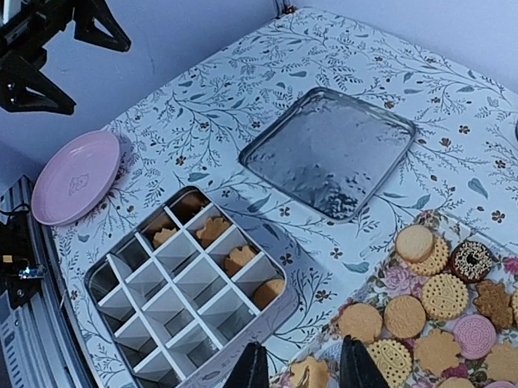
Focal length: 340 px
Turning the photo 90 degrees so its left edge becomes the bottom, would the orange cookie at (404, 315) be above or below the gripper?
above
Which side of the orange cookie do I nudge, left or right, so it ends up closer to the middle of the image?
right
